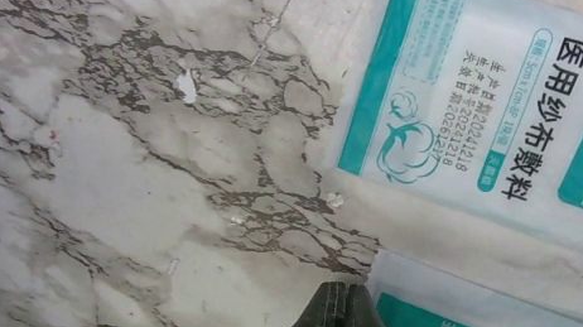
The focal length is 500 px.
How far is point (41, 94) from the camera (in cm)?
15.4
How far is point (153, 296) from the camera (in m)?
0.166
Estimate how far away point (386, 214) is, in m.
0.146
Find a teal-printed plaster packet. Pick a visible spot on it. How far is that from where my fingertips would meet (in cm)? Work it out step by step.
Where the fingertips would meet: at (346, 295), depth ≈ 14.9 cm
Teal-printed plaster packet: at (573, 129), depth ≈ 13.2 cm
Forward = object depth - fingertip depth = 13.2 - 14.9 = -1.7 cm
Right of the fingertips ≈ 6.1 cm
Down from the fingertips ≈ -4.7 cm
Total distance = sqrt(forward^2 + right^2 + down^2) = sqrt((-1.7)^2 + 6.1^2 + (-4.7)^2) = 7.9 cm
